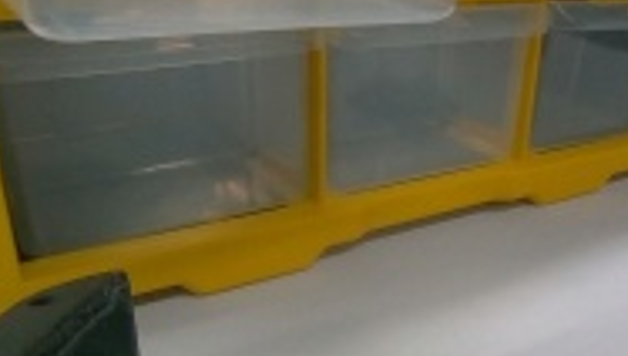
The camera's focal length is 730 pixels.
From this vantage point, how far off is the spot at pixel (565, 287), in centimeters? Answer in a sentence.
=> The spot at pixel (565, 287) lies at roughly 30.3 cm from the camera.
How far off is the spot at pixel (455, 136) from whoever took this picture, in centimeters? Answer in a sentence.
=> The camera sees the spot at pixel (455, 136) at a depth of 35.5 cm.
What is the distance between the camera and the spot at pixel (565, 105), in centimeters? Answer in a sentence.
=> Seen from the camera, the spot at pixel (565, 105) lies at a depth of 38.8 cm.
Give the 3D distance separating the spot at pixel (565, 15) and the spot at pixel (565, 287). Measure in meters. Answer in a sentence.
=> A string stretched from the spot at pixel (565, 15) to the spot at pixel (565, 287) would measure 0.135 m.
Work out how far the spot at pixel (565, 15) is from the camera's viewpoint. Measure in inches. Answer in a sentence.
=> From where the picture was taken, the spot at pixel (565, 15) is about 13.8 in away.
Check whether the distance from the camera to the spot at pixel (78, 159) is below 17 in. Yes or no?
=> Yes
